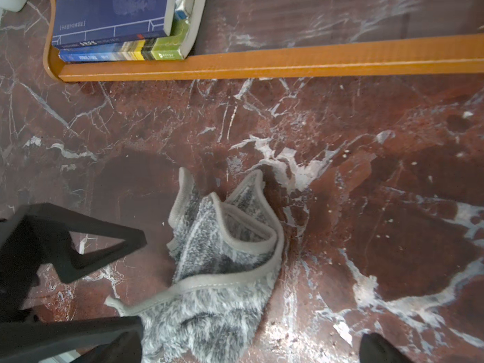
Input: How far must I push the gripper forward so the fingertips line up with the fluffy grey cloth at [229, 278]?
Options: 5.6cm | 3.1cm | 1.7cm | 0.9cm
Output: 5.6cm
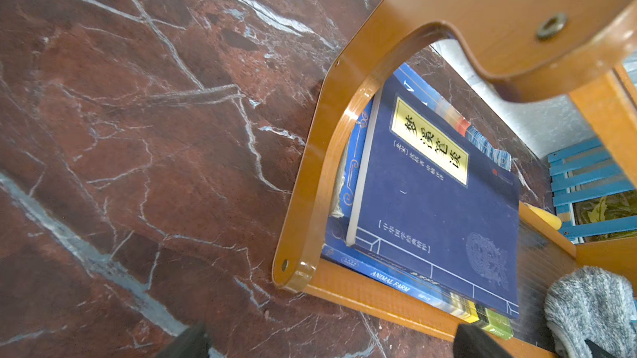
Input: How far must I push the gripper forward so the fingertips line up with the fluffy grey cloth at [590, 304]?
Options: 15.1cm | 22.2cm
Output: 15.1cm
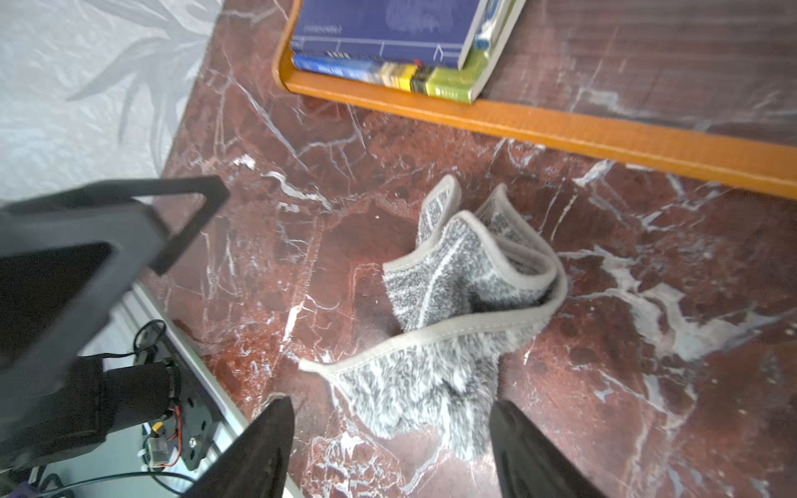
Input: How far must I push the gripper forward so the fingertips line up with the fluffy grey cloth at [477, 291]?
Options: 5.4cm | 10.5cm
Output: 5.4cm
